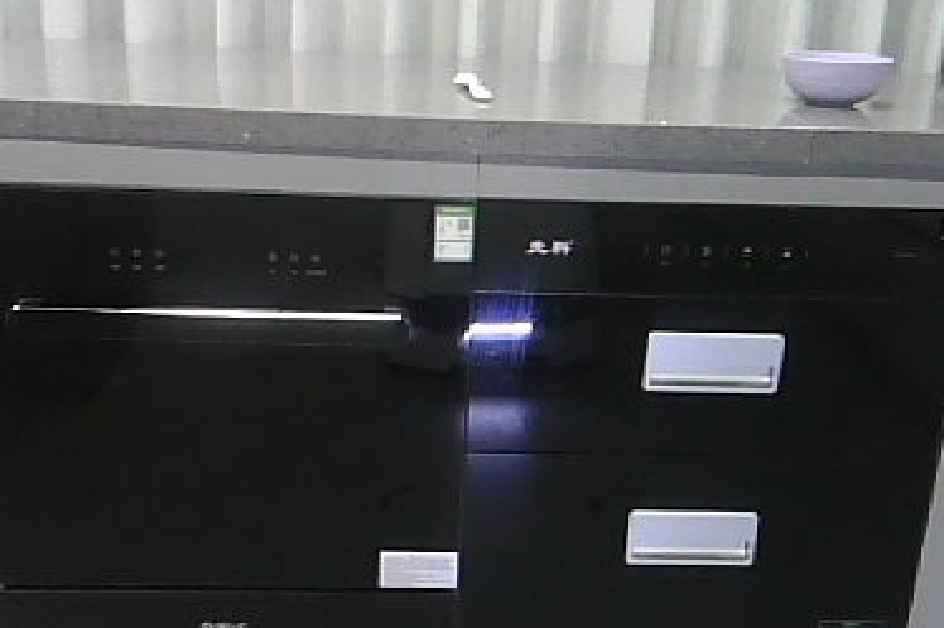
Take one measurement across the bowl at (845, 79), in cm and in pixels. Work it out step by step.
Real size ≈ 12.2 cm
Edge pixels: (786, 79), (887, 79)
Size in pixels = 887 - 786 = 101 px
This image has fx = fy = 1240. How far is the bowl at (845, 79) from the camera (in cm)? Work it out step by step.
Distance from the camera = focal length · real size / size in pixels = 1240 · 12.2 / 101 = 149.8 cm
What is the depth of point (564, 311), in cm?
144.9
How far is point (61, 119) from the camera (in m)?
1.320
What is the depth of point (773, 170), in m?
1.397
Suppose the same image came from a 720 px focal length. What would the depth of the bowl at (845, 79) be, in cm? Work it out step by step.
Distance from the camera = focal length · real size / size in pixels = 720 · 12.2 / 101 = 87.0 cm
